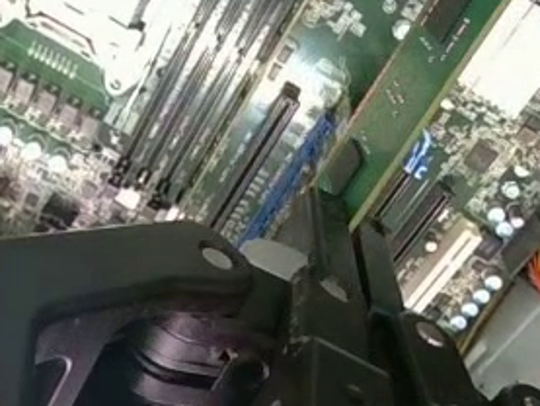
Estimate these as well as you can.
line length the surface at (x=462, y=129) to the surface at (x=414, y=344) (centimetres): 24
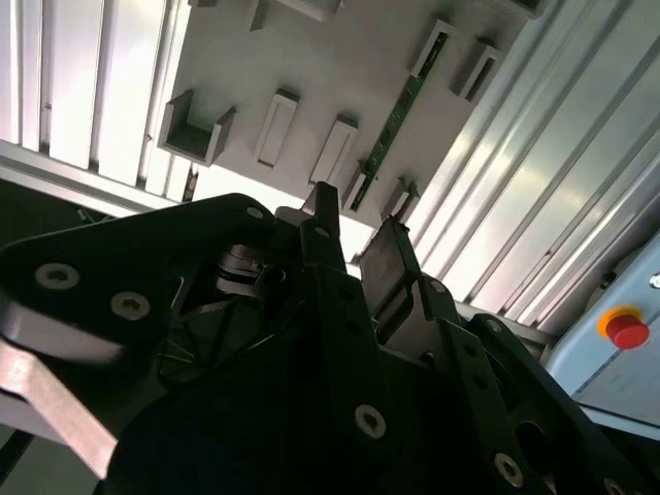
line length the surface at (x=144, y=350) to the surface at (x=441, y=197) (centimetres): 31
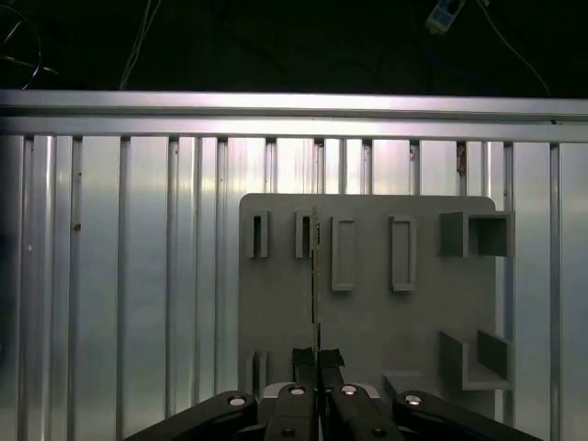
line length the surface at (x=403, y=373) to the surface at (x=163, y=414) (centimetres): 20
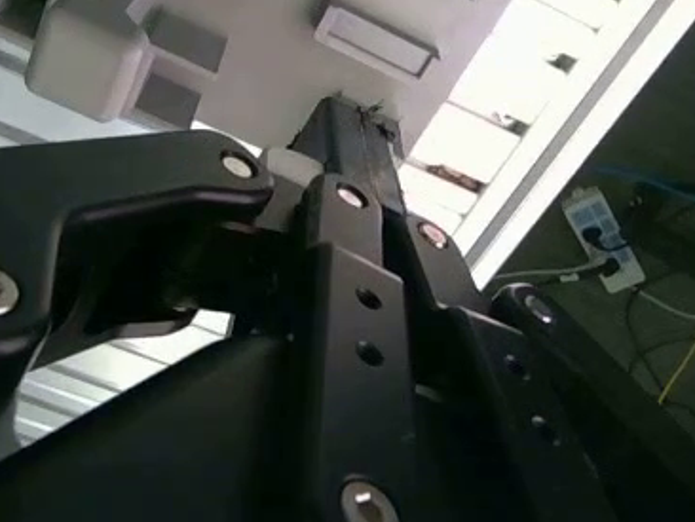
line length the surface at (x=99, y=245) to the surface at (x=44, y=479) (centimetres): 4
